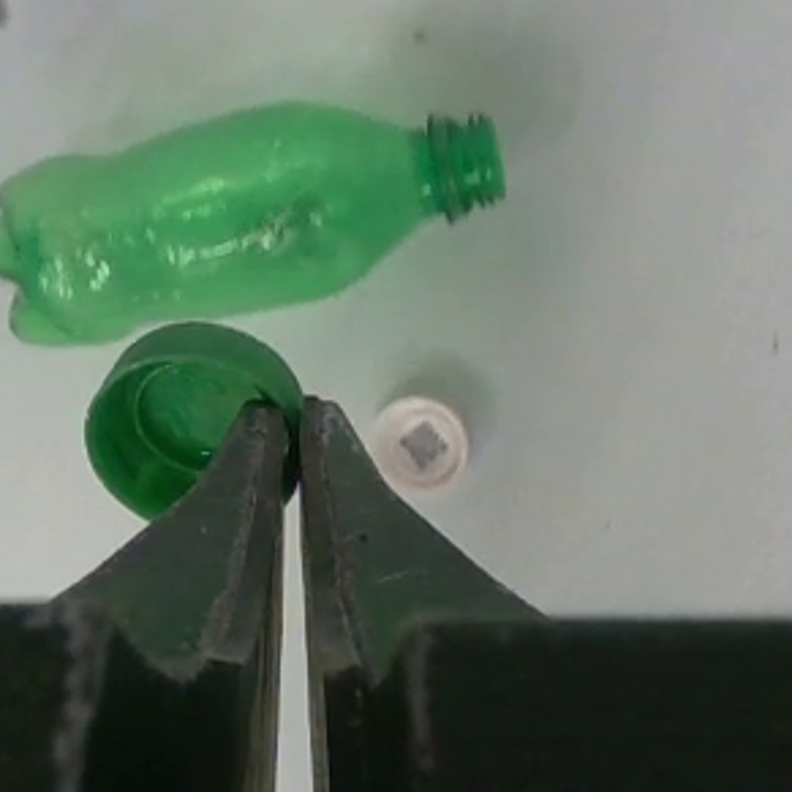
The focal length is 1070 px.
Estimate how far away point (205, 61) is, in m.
0.370
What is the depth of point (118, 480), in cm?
14.7
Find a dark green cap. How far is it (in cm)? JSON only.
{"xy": [159, 423], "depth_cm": 14.9}
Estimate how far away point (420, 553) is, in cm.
9.2
